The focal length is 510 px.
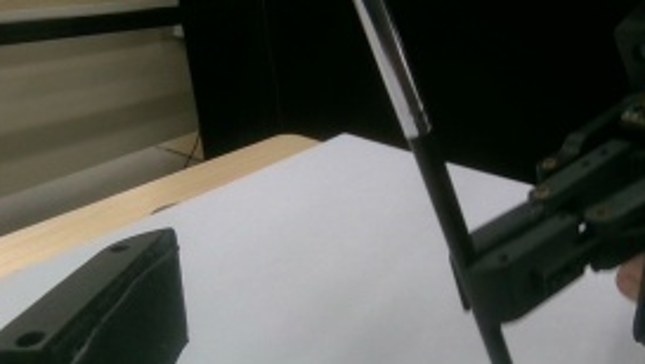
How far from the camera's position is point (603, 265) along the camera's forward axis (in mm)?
156

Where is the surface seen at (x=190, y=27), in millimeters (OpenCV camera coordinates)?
(-330, -388, 1347)

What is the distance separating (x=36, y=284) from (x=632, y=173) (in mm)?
382

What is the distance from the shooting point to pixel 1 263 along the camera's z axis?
0.44 metres

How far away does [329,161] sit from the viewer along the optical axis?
58.4 centimetres

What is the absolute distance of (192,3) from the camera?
133.0 centimetres

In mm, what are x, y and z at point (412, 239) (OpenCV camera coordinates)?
(77, 50, 431)

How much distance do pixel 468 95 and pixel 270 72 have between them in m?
0.64

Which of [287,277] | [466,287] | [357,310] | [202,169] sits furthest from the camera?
[202,169]

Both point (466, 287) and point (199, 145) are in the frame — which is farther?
point (199, 145)

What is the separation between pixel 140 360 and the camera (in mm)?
79

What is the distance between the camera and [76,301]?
7.0 centimetres

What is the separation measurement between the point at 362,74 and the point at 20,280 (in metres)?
1.04

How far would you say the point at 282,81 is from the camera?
1.54 metres

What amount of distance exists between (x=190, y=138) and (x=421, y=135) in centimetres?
209.7

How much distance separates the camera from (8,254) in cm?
45.3

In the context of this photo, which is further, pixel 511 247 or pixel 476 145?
pixel 476 145

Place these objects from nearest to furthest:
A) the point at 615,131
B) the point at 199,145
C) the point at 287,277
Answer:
1. the point at 615,131
2. the point at 287,277
3. the point at 199,145

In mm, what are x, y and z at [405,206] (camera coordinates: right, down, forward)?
(79, 24, 484)

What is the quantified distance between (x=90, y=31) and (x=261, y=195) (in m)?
0.84

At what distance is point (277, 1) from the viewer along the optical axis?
1.43m

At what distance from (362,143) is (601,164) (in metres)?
0.46

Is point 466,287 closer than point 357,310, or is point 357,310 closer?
point 466,287
